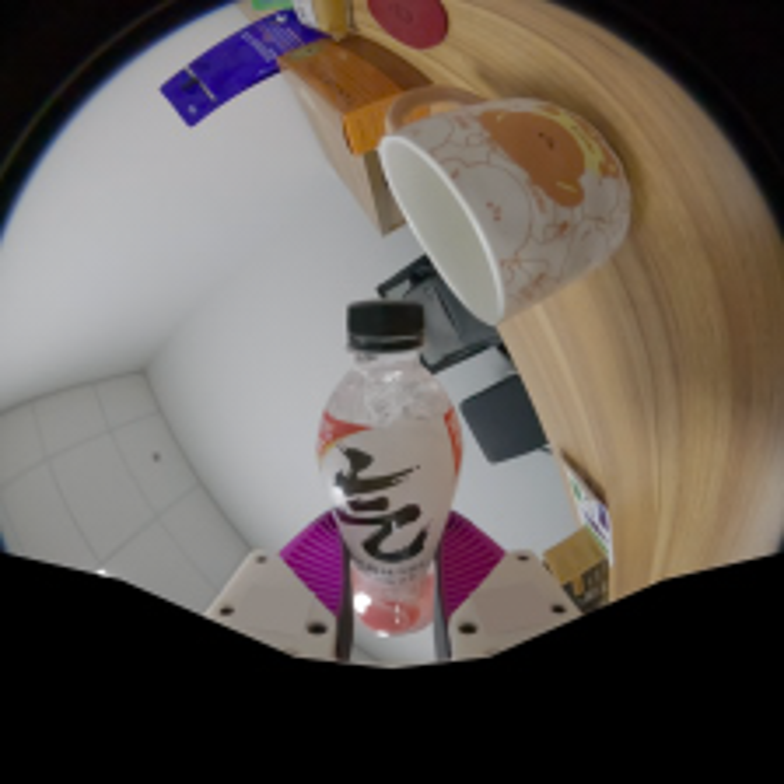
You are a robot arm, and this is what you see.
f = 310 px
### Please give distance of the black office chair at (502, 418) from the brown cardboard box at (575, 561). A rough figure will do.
954 millimetres.

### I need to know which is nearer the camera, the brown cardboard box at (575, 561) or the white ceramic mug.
The white ceramic mug.

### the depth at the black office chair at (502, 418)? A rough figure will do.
1304 millimetres.

